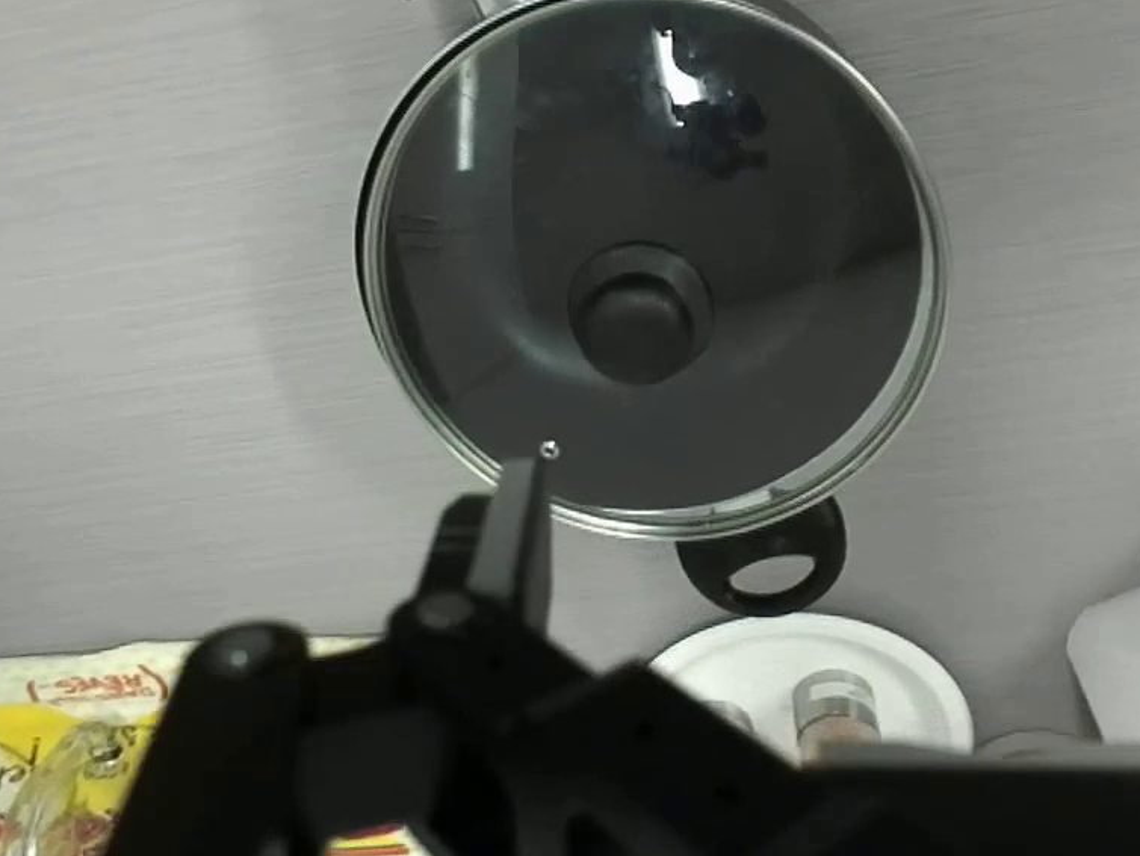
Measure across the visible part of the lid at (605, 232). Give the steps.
Real size: about 24.5 cm
Edge pixels: (393, 120), (915, 396)
Size in the image = sqrt((915 - 393)^2 + (396 - 120)^2) = 590 px
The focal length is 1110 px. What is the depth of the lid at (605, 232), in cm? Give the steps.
Depth = focal length * real size / size in the image = 1110 * 24.5 / 590 = 46.1 cm
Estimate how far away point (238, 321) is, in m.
0.60
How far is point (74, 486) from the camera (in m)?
0.67
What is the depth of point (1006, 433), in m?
0.62
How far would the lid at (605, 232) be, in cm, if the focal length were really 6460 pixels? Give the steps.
Depth = focal length * real size / size in the image = 6460 * 24.5 / 590 = 268.3 cm
